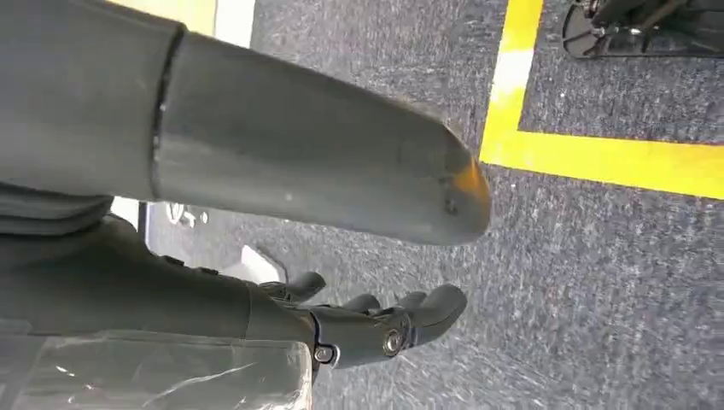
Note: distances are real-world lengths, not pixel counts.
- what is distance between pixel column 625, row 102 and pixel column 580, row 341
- 14.4 in
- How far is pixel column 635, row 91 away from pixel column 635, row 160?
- 3.8 in
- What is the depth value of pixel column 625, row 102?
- 20.6 in
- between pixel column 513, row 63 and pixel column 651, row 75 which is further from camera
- Pixel column 513, row 63
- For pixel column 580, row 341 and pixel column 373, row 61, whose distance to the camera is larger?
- Pixel column 373, row 61
